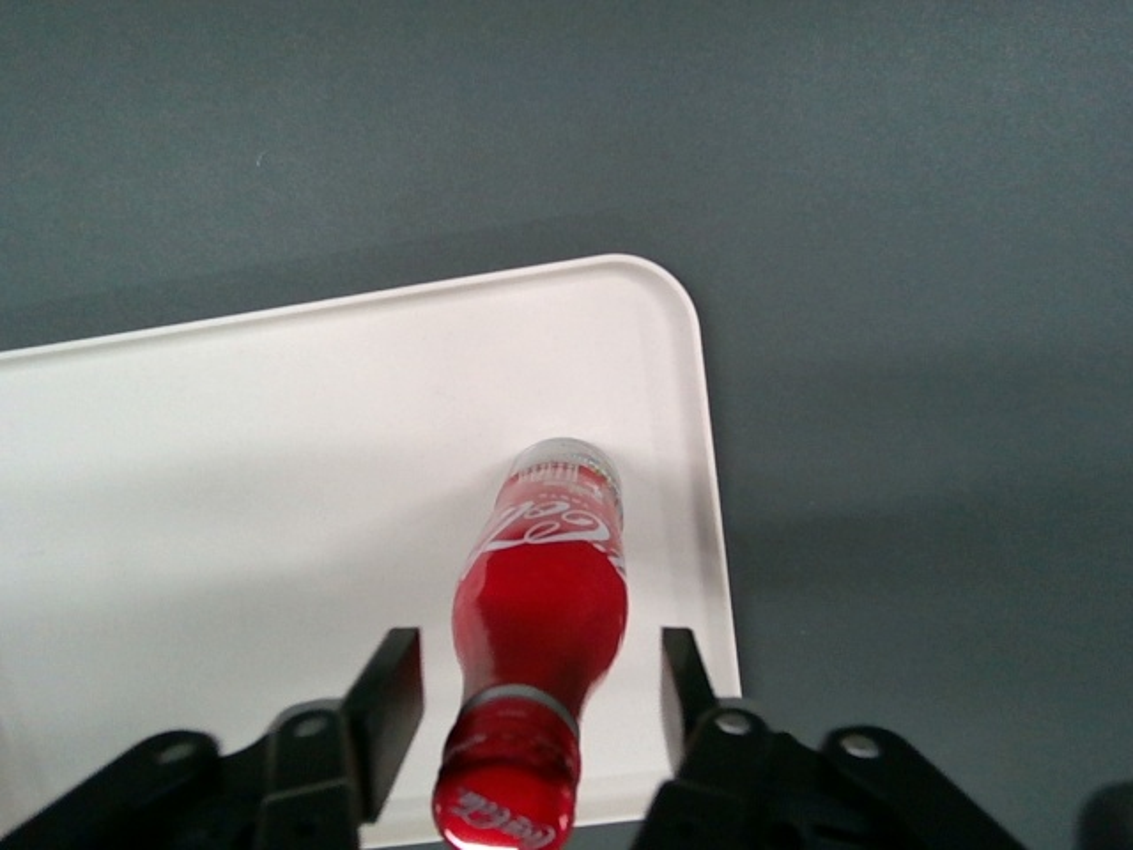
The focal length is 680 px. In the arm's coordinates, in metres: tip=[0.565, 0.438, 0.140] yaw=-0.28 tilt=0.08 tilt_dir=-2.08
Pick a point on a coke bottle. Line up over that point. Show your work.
Coke bottle: at (539, 594)
Spot straight below the gripper: (531, 660)
Gap right in the image ≈ 0.001 m
Gap up in the image ≈ 0.010 m
Image right, in the arm's axes = (cos(yaw), sin(yaw)) = (cos(-0.28), sin(-0.28)) = (0.961, -0.276)
Image up, in the arm's axes = (-sin(yaw), cos(yaw)) = (0.276, 0.961)
Move = gap right × image right + gap up × image up = 0.001 × (0.961, -0.276) + 0.010 × (0.276, 0.961) = (0.004, 0.009) m
Goal = tip + move = (0.565, 0.438) + (0.004, 0.009) = (0.569, 0.447) m
Distance to move = √(0.004² + 0.009²) = 0.010 m
Lined up before the move (within 0.02 m)? 0.010 < 0.02, so yes
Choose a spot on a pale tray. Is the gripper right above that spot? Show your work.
Pale tray: at (264, 480)
Spot straight below the gripper: (531, 660)
Gap right in the image ≈ -0.134 m
Gap up in the image ≈ 0.000 m
Image right, in the arm's axes = (cos(yaw), sin(yaw)) = (cos(-0.28), sin(-0.28)) = (0.961, -0.276)
Image up, in the arm's axes = (-sin(yaw), cos(yaw)) = (0.276, 0.961)
Move = gap right × image right + gap up × image up = -0.134 × (0.961, -0.276) + 0.000 × (0.276, 0.961) = (-0.129, 0.037) m
Goal = tip + move = (0.565, 0.438) + (-0.129, 0.037) = (0.436, 0.475) m
Distance to move = √((-0.129)² + 0.037²) = 0.134 m
Lined up (within 0.02 m)? 0.134 ≥ 0.02, so no
